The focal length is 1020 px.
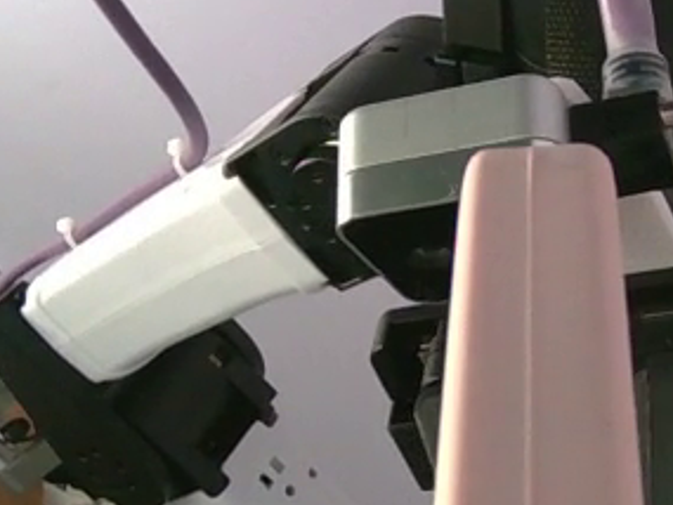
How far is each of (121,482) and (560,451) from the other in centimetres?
47.9

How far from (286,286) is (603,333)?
0.31m

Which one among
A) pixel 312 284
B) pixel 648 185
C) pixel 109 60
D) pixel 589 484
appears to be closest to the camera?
pixel 589 484

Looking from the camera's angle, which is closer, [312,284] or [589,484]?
[589,484]

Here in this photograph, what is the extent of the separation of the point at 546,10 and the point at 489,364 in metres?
0.20

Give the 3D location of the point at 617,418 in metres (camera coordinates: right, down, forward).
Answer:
(0.017, 0.010, 0.060)

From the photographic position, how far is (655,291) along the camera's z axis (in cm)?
21.3

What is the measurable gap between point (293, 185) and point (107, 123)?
0.53 metres

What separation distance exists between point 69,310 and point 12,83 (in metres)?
0.42

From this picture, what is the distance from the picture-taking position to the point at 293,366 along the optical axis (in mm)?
893

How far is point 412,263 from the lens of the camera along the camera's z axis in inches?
7.72

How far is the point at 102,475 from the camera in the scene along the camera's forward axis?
514mm

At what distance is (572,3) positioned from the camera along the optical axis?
24.4 cm

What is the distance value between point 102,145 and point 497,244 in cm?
79.0

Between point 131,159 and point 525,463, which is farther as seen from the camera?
point 131,159

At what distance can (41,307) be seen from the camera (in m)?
0.47

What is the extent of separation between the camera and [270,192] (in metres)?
0.34

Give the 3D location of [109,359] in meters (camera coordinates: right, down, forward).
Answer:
(-0.096, 0.048, 0.470)

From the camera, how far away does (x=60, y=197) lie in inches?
33.90

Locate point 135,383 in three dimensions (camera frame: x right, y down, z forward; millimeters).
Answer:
(-90, 62, 497)

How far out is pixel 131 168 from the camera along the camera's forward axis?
839 mm

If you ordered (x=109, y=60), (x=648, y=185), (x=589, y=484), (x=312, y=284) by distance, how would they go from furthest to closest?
(x=109, y=60) → (x=312, y=284) → (x=648, y=185) → (x=589, y=484)
